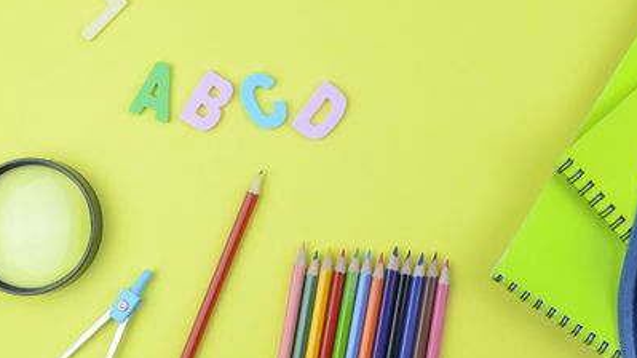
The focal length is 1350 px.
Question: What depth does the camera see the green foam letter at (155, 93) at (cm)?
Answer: 67.9 cm.

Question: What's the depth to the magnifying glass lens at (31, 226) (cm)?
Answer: 65.8 cm.

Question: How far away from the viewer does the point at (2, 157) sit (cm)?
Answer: 68.1 cm.

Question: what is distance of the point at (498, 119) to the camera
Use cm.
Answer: 66.0 cm.

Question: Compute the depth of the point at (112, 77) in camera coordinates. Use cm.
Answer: 68.1 cm.

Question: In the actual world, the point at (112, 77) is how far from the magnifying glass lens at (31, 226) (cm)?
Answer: 8.4 cm.

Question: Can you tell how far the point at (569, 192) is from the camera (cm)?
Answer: 63.9 cm.

